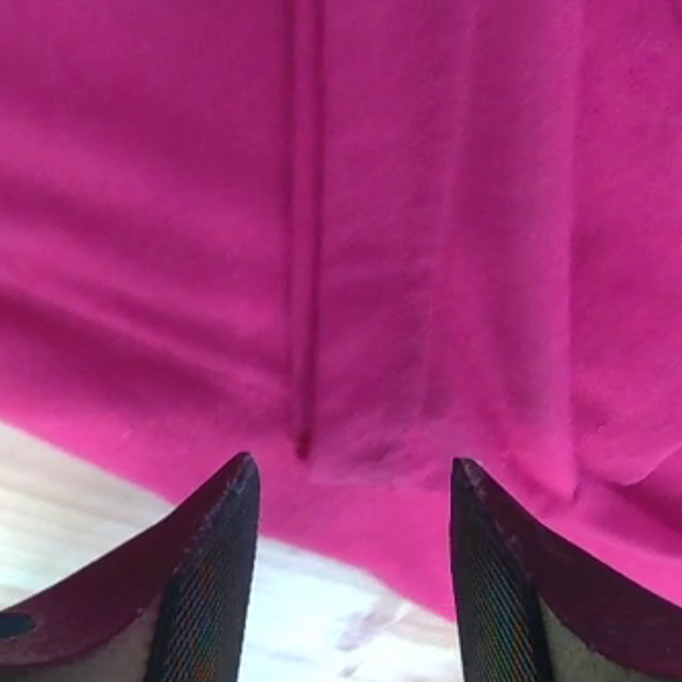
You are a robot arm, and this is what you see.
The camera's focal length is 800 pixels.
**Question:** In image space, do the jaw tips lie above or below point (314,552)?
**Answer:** Above

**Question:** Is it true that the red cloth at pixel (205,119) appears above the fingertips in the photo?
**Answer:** Yes

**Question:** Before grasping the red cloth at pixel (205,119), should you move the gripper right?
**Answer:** No

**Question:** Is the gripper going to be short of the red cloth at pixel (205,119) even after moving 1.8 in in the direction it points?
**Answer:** No

